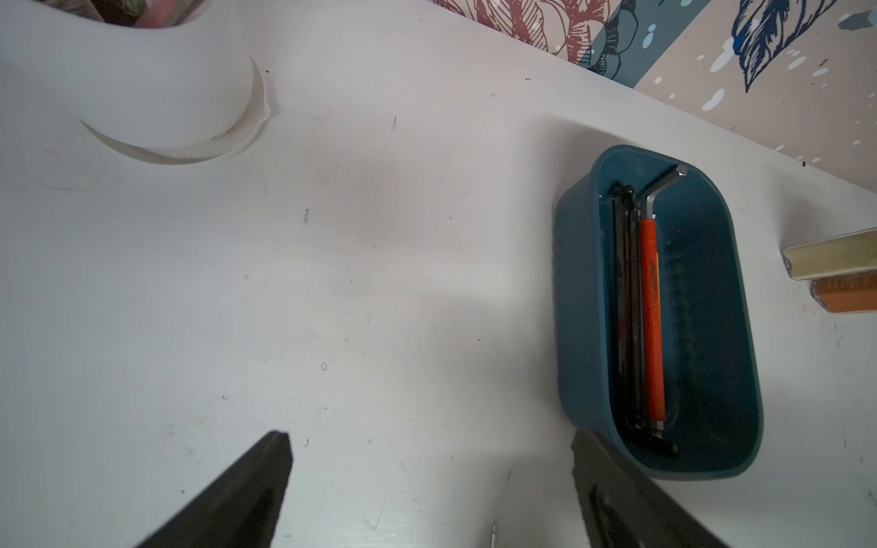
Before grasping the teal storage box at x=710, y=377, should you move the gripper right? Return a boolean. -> True
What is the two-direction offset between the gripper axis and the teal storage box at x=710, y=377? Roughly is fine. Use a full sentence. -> The alignment correction needed for the teal storage box at x=710, y=377 in the gripper's frame is 25 cm to the right and 12 cm down.
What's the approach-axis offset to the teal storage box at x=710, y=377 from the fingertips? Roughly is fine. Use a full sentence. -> The forward distance from the fingertips along the gripper's pointing direction to the teal storage box at x=710, y=377 is 14 cm.
